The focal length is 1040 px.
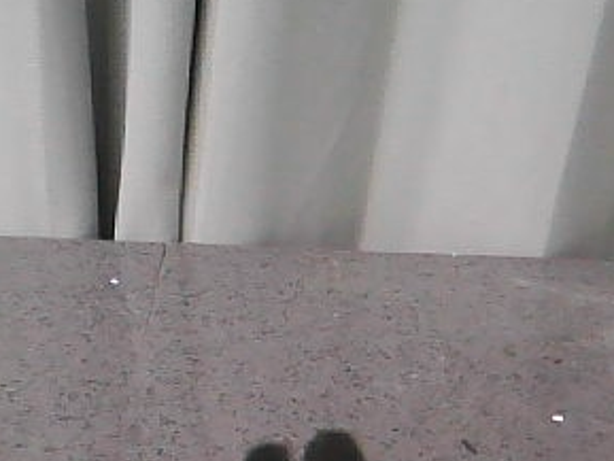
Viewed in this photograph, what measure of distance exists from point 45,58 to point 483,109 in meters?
0.266

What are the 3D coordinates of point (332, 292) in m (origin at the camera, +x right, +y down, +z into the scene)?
(0.015, 0.037, 0.627)

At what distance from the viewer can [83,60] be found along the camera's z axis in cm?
62.3

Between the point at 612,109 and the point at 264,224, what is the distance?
229mm

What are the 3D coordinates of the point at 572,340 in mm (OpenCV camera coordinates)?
(150, 63, 596)

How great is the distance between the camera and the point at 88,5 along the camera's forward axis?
2.030 feet

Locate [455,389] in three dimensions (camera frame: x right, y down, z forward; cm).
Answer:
(7.8, 8.3, 54.8)

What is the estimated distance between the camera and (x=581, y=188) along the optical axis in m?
0.667

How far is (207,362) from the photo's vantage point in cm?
55.6

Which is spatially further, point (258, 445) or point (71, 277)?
point (71, 277)

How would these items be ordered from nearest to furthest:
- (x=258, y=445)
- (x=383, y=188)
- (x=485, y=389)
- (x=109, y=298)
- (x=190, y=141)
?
(x=258, y=445)
(x=485, y=389)
(x=109, y=298)
(x=190, y=141)
(x=383, y=188)

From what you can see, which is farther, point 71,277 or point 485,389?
point 71,277

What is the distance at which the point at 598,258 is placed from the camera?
714 mm

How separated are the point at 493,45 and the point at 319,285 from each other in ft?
0.585

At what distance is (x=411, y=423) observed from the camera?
0.521 m

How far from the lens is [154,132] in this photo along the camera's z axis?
2.084ft

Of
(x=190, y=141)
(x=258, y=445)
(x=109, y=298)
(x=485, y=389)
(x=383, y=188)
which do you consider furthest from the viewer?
(x=383, y=188)

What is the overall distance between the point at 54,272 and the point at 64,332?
6.7 cm

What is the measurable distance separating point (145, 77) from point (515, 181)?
0.785ft

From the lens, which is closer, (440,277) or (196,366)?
(196,366)

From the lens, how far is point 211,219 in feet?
2.185

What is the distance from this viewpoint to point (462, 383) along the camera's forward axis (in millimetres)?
552

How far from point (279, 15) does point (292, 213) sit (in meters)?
0.138
